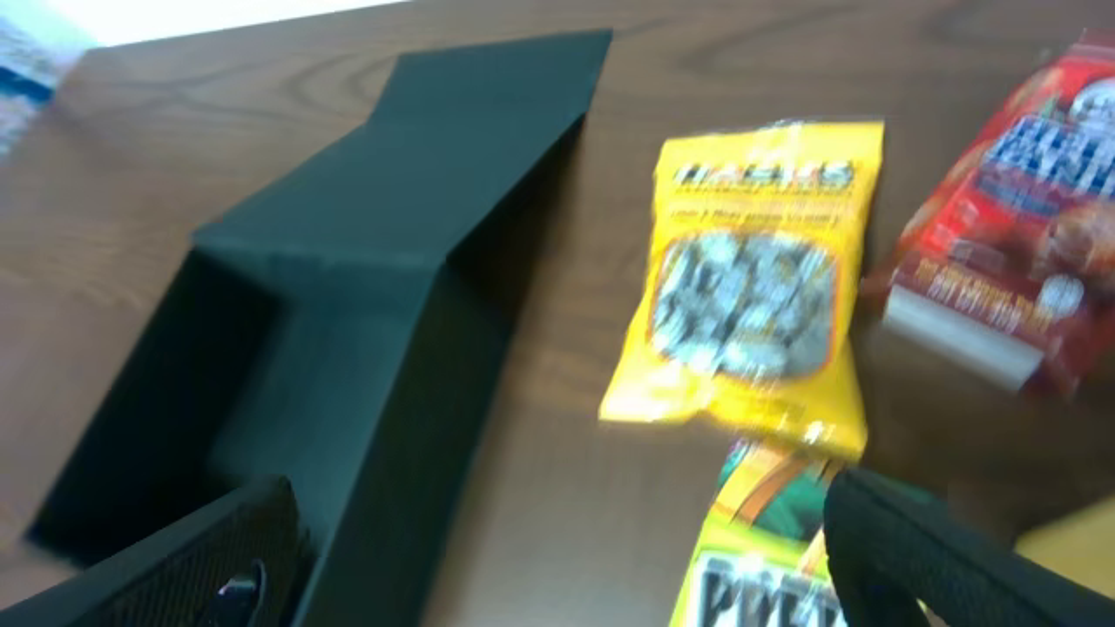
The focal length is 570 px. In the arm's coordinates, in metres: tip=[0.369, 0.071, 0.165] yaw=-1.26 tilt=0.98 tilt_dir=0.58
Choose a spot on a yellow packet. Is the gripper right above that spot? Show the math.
Yellow packet: pixel (737, 354)
Going straight down, the gripper lands at: (695, 574)
Gap right in the picture ≈ 0.028 m
Gap up in the picture ≈ 0.086 m
Picture right, in the arm's axes = (cos(yaw), sin(yaw)) = (cos(-1.26), sin(-1.26)) = (0.306, -0.952)
Picture up, in the arm's axes = (-sin(yaw), cos(yaw)) = (0.952, 0.306)
Move = gap right × picture right + gap up × picture up = 0.028 × (0.306, -0.952) + 0.086 × (0.952, 0.306) = (0.090, 0.000) m
New position = tip + move = (0.369, 0.071) + (0.090, 0.000) = (0.459, 0.071) m
Length of the move = √(0.090² + 0.000²) = 0.090 m
Lined up (within 0.02 m)? 0.090 ≥ 0.02, so no
